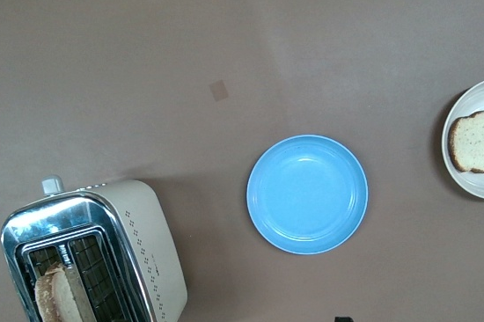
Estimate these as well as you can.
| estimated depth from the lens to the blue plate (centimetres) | 57.3 |
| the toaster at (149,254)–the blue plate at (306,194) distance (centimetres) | 26.8 |
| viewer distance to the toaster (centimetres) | 46.3 |
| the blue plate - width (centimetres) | 20.0 |
